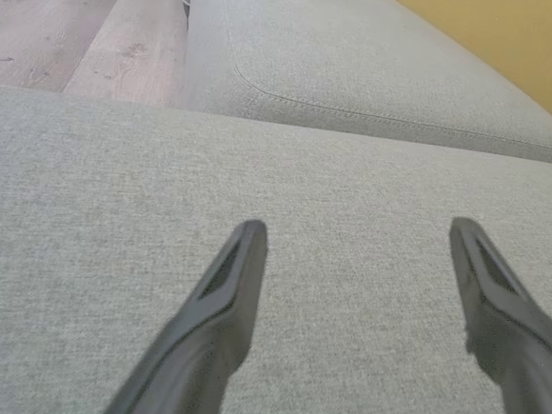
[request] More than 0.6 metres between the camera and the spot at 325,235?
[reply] no
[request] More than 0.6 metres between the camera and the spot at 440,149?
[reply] no
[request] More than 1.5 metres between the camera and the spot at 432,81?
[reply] no
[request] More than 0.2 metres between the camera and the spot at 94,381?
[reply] no
